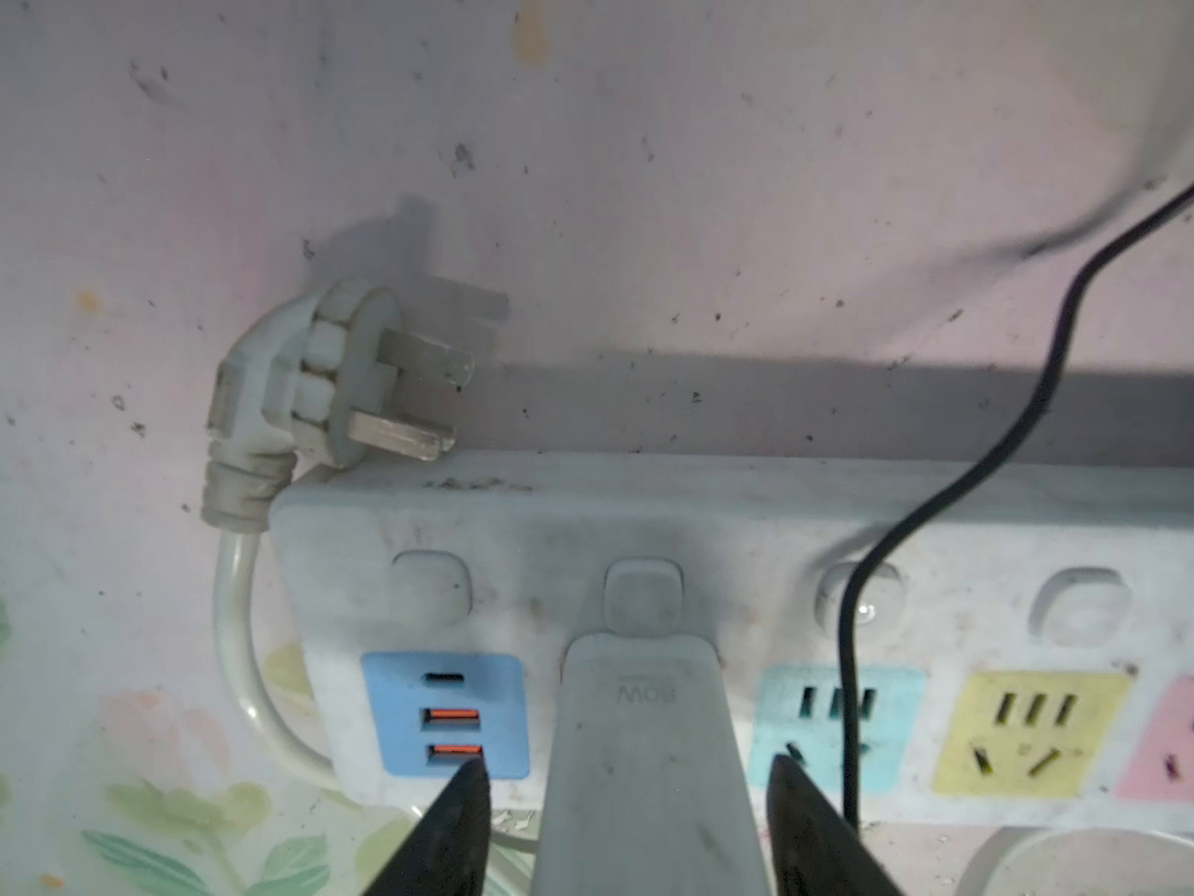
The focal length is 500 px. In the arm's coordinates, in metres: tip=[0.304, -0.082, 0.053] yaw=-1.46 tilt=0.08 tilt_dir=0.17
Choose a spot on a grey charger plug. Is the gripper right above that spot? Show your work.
Grey charger plug: at (640, 699)
Where the gripper would land: (620, 622)
Gap right in the picture ≈ 0.003 m
Gap up in the picture ≈ 0.018 m, after correcting for the viewing angle (in raw pixels, the point is below the landing spot)
Picture right, in the arm's axes = (cos(yaw), sin(yaw)) = (cos(-1.46), sin(-1.46)) = (0.111, -0.994)
Picture up, in the arm's axes = (-sin(yaw), cos(yaw)) = (0.994, 0.111)
Move = gap right × picture right + gap up × picture up = 0.003 × (0.111, -0.994) + 0.018 × (0.994, 0.111) = (0.018, -0.001) m
New position = tip + move = (0.304, -0.082) + (0.018, -0.001) = (0.322, -0.083) m
Length of the move = √(0.018² + (-0.001)²) = 0.018 m
Lined up (within 0.02 m)? 0.018 < 0.02, so yes
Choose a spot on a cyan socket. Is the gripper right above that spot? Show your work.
Cyan socket: at (830, 729)
Where the gripper would land: (620, 622)
Gap right in the picture ≈ 0.045 m
Gap up in the picture ≈ -0.003 m
Picture right, in the arm's axes = (cos(yaw), sin(yaw)) = (cos(-1.46), sin(-1.46)) = (0.111, -0.994)
Picture up, in the arm's axes = (-sin(yaw), cos(yaw)) = (0.994, 0.111)
Move = gap right × picture right + gap up × picture up = 0.045 × (0.111, -0.994) + (-0.003) × (0.994, 0.111) = (0.002, -0.045) m
New position = tip + move = (0.304, -0.082) + (0.002, -0.045) = (0.306, -0.127) m
Length of the move = √(0.002² + (-0.045)²) = 0.045 m
Lined up (within 0.02 m)? 0.045 ≥ 0.02, so no
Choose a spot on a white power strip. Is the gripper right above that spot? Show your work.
White power strip: at (780, 512)
Where the gripper would land: (620, 622)
Gap right in the picture ≈ 0.029 m
Gap up in the picture ≈ 0.044 m
Picture right, in the arm's axes = (cos(yaw), sin(yaw)) = (cos(-1.46), sin(-1.46)) = (0.111, -0.994)
Picture up, in the arm's axes = (-sin(yaw), cos(yaw)) = (0.994, 0.111)
Move = gap right × picture right + gap up × picture up = 0.029 × (0.111, -0.994) + 0.044 × (0.994, 0.111) = (0.047, -0.024) m
New position = tip + move = (0.304, -0.082) + (0.047, -0.024) = (0.351, -0.106) m
Length of the move = √(0.047² + (-0.024)²) = 0.053 m
Lined up (within 0.02 m)? 0.053 ≥ 0.02, so no
